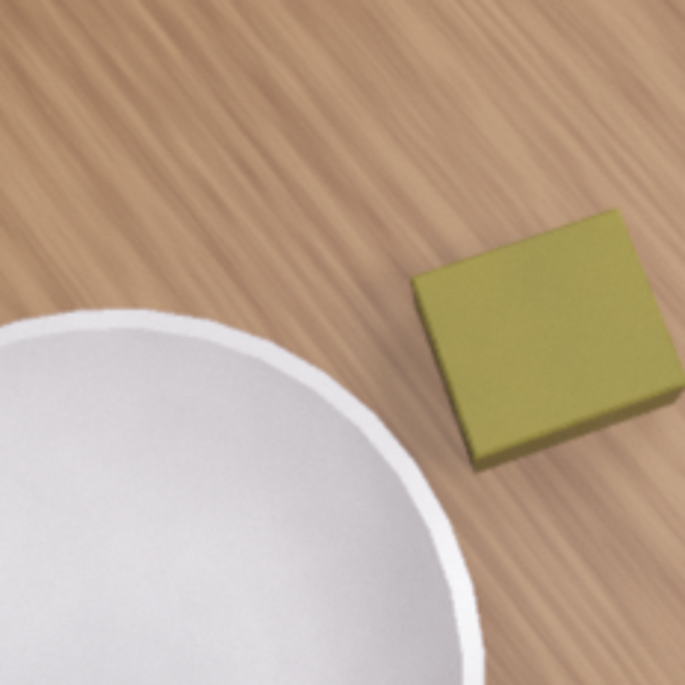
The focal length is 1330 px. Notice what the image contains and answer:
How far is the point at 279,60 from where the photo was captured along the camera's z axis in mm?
261

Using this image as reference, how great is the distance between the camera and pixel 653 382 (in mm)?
220

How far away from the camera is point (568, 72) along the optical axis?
0.835ft

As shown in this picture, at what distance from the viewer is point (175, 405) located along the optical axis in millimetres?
232

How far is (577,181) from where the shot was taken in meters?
0.249

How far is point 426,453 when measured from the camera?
24.0 centimetres

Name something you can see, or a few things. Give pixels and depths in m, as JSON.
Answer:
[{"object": "bowl", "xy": [75, 612], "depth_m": 0.235}, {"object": "block", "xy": [547, 341], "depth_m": 0.223}]

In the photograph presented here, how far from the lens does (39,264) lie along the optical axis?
25.5cm
